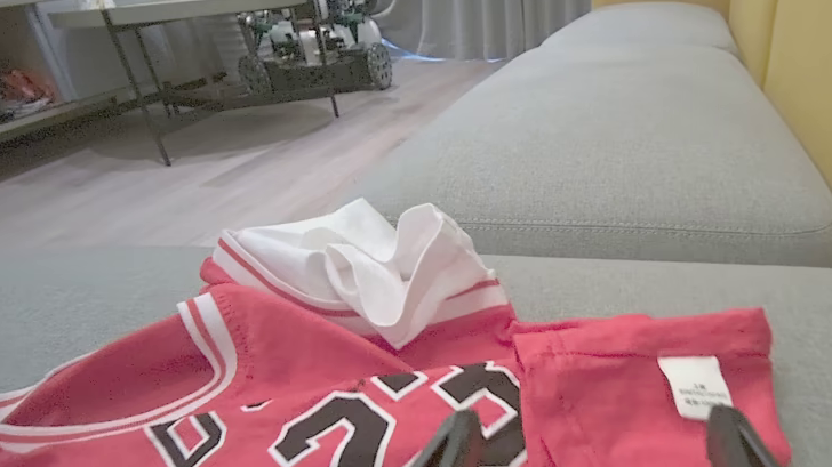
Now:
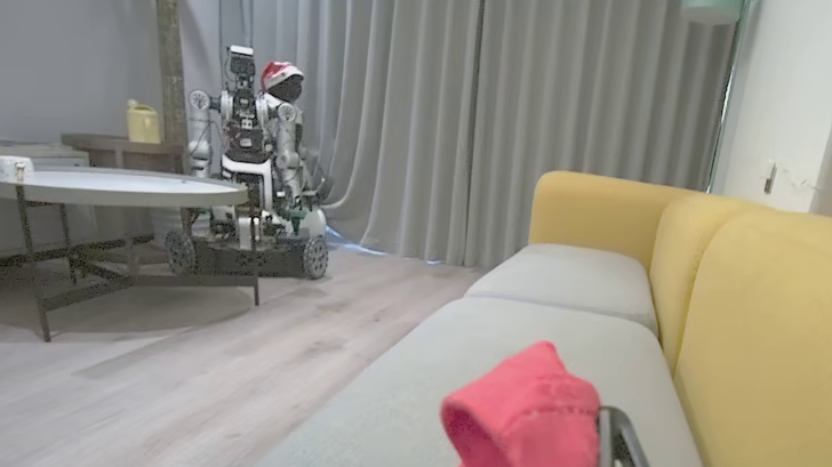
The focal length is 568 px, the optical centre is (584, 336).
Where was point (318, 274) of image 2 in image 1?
[385, 84]
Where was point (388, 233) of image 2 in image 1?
[443, 36]
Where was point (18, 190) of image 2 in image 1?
[104, 15]
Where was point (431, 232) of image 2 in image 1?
[487, 28]
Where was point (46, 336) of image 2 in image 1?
[166, 161]
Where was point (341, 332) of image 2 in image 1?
[421, 126]
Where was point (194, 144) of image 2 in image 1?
out of view
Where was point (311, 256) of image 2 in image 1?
[375, 63]
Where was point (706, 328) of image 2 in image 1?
[790, 22]
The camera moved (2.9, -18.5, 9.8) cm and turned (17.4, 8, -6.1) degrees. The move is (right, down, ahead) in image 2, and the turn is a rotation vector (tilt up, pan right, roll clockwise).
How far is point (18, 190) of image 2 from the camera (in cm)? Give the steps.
In image 1: (104, 15)
Lens distortion: too large to triangulate
Estimated depth ≈ 142.0 cm
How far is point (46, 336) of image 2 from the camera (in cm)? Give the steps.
In image 1: (166, 161)
Lens distortion: too large to triangulate
Estimated depth ≈ 154.0 cm
